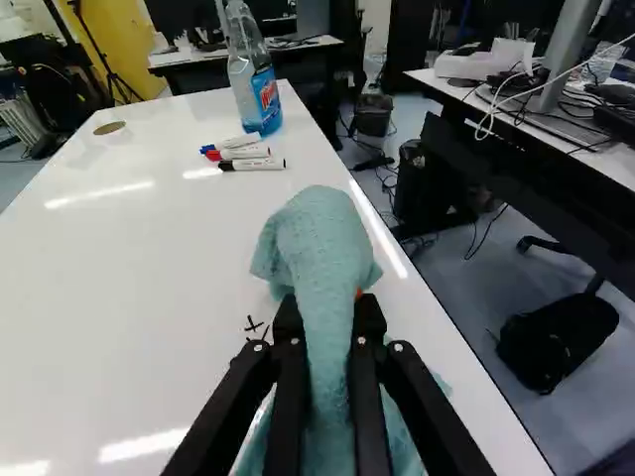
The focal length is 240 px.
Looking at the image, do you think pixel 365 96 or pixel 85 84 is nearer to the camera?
pixel 365 96

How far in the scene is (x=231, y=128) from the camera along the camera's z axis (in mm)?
547

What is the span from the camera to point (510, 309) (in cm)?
104.3

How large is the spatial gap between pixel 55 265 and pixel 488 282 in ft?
4.63

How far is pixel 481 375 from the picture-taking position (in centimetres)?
19.4

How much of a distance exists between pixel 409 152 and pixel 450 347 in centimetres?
119.2

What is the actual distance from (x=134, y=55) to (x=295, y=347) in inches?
177.94

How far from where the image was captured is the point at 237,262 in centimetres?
28.0

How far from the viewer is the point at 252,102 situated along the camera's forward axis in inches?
18.15

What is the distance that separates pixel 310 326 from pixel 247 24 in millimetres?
533

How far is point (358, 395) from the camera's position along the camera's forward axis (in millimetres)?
101

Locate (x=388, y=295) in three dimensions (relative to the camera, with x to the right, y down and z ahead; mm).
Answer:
(63, 49, 246)

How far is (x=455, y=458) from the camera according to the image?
0.258 ft

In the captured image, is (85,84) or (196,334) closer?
(196,334)

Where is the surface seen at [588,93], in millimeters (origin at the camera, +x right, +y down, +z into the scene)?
(647, -382, 556)

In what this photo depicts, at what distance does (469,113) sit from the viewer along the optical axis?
58.2cm

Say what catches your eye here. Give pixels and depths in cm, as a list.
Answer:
- spray bottle [253, 79]: 43.6 cm
- green towel [319, 248]: 14.4 cm

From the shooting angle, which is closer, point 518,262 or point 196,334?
point 196,334
